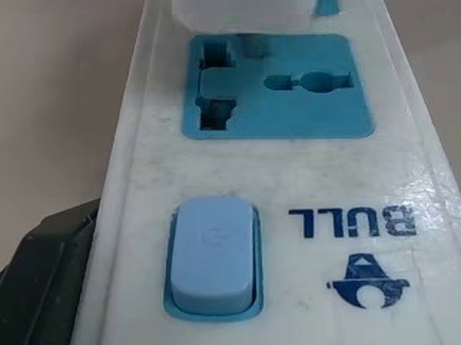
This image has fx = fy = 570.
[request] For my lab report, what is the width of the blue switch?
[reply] approx. 0.012 m
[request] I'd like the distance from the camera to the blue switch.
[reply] approx. 0.075 m
